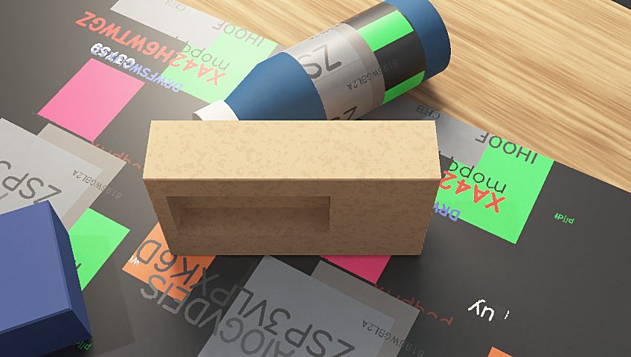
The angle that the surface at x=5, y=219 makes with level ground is 0°.
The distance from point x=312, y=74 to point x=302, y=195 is 7 cm.
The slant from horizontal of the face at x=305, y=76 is 18°.
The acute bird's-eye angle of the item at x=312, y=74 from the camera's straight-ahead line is 56°.
